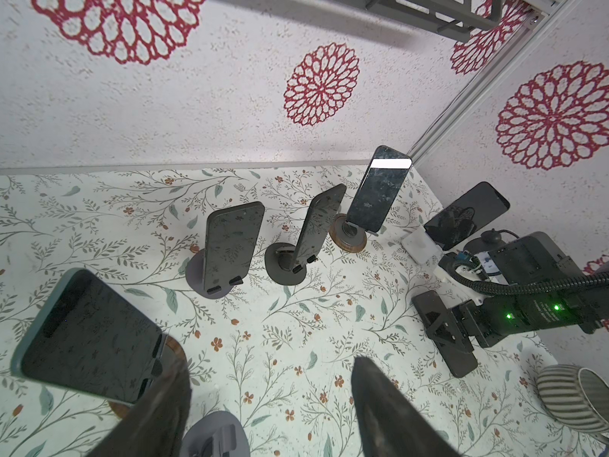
Input: If the robot's leftward approach in the camera view was meant to end in line with the phone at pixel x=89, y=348, which error did it make, overshot or stopped short? Format: JSON
Output: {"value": "stopped short"}
Input: From which side should air be blown at the phone to move it away from the photo's middle, left or right? Format: JSON
Output: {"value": "right"}
